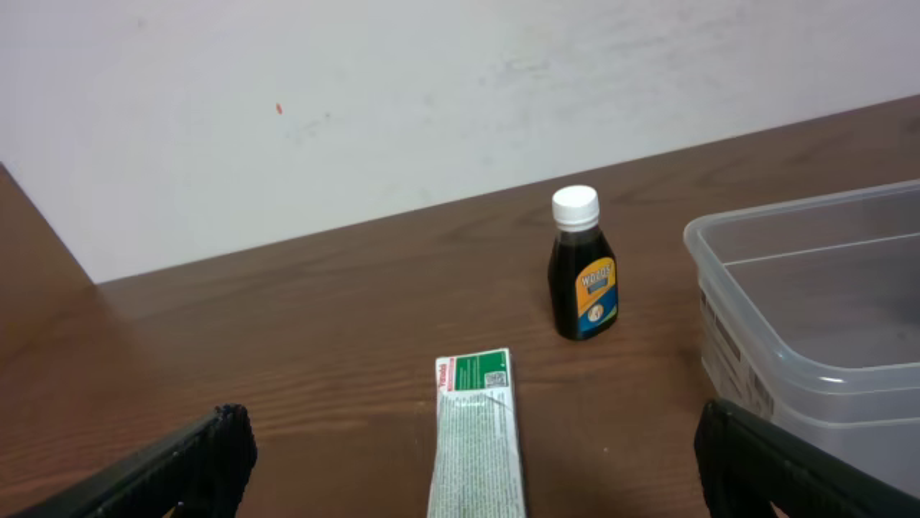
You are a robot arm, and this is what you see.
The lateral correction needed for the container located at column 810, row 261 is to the right.
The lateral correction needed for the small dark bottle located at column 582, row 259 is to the right.
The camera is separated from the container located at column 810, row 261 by 28 centimeters.
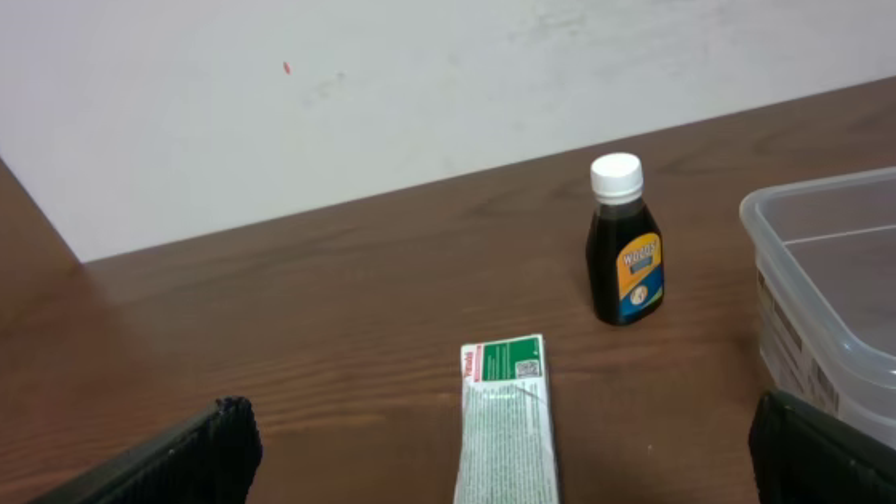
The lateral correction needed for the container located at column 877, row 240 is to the right.
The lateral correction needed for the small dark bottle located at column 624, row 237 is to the right.
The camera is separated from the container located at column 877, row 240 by 28 centimeters.
